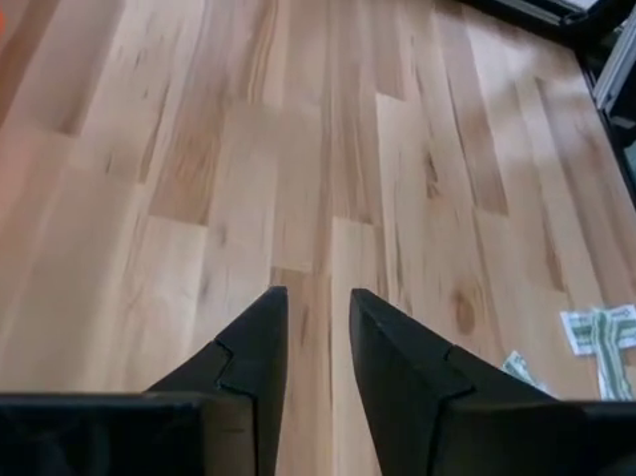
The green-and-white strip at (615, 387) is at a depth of 0.338 m.
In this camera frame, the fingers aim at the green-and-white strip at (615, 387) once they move down.
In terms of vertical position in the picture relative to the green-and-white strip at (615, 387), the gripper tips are further up.
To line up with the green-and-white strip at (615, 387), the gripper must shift right.
